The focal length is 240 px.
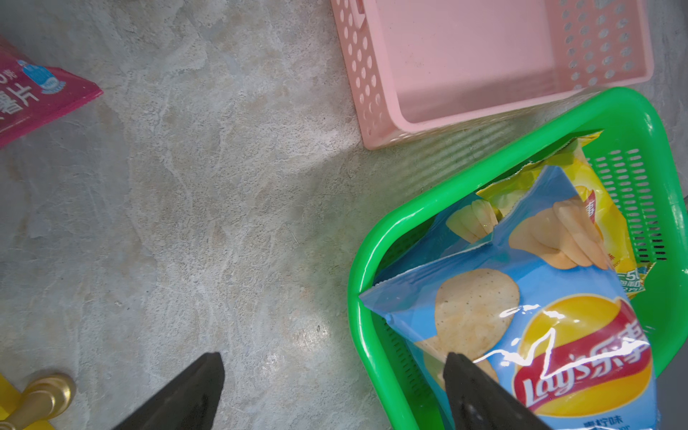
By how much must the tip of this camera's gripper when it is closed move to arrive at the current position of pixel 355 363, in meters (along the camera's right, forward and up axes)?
(0.021, 0.160, -0.089)

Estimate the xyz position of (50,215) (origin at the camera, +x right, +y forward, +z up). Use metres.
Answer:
(-0.226, 0.190, 0.006)

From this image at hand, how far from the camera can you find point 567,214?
0.138 m

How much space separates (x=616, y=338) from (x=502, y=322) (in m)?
0.061

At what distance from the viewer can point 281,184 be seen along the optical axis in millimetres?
236

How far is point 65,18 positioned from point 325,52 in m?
0.212

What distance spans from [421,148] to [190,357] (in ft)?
0.996

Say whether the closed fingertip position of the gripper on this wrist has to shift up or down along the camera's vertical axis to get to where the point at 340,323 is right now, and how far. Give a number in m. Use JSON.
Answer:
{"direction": "down", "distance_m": 0.047}

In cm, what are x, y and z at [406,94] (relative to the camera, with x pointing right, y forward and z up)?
(7.9, 26.8, 13.4)

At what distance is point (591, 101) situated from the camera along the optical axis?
20.7 cm

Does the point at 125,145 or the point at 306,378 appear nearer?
the point at 125,145

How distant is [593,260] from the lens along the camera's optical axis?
136 mm

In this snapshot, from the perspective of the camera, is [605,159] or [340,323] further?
[605,159]

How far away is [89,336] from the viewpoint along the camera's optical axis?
196mm

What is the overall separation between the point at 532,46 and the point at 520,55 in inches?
1.02

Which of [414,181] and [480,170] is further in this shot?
[414,181]

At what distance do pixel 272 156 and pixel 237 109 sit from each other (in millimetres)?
50

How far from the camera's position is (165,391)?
7.2 cm

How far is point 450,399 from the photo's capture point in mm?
88

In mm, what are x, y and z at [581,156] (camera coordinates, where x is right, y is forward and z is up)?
(259, 254, 66)

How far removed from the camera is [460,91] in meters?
0.287

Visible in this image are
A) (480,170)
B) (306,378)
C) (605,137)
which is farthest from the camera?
(605,137)

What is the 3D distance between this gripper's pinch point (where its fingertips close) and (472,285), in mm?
92

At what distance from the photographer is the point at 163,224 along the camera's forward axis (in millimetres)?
210

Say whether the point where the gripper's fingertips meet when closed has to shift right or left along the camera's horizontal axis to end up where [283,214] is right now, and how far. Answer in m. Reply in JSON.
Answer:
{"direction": "left", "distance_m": 0.052}

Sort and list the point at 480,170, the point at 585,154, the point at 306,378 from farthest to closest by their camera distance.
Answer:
the point at 585,154, the point at 306,378, the point at 480,170

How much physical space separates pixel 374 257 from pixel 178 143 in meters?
0.194
